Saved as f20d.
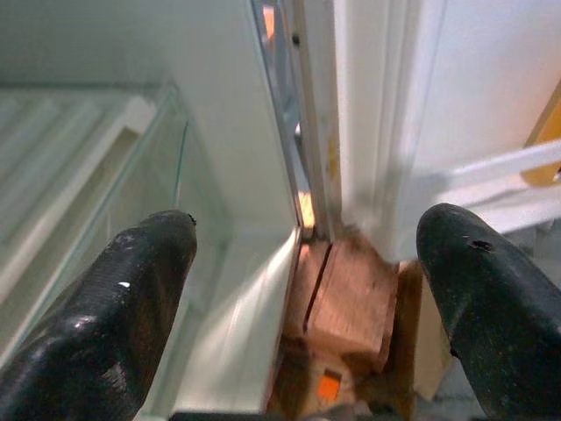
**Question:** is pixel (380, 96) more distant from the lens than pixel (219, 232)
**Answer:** no

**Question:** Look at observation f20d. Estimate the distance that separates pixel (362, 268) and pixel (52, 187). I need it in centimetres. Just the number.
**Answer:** 38.2

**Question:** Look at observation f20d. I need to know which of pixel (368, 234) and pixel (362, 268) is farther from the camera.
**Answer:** pixel (362, 268)

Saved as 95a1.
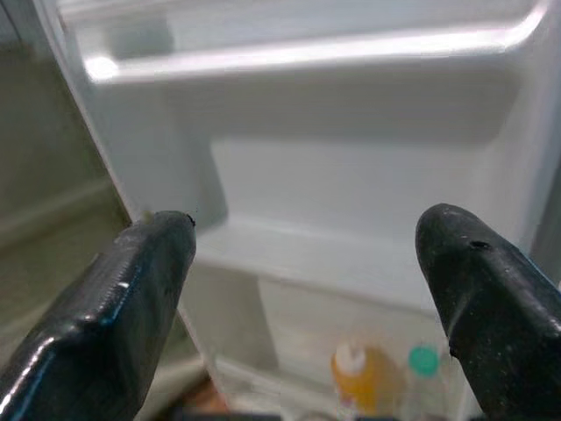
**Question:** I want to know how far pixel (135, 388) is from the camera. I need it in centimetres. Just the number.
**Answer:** 6.8

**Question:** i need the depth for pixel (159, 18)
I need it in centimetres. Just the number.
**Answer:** 29.9

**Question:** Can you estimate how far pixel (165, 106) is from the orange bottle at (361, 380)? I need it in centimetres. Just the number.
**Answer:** 40.4

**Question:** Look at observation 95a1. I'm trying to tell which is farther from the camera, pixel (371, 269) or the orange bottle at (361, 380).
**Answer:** orange bottle at (361, 380)

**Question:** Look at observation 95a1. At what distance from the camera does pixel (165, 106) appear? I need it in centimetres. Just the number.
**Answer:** 36.0

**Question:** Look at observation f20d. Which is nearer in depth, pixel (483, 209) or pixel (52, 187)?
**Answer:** pixel (52, 187)

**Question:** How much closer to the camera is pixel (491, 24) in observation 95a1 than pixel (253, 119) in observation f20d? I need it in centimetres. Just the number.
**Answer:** 14.6

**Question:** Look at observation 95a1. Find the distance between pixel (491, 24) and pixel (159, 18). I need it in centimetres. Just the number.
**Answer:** 25.3

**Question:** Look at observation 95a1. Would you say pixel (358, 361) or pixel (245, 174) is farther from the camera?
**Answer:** pixel (358, 361)

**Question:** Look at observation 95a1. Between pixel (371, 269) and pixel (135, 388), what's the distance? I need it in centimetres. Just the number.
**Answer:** 31.5

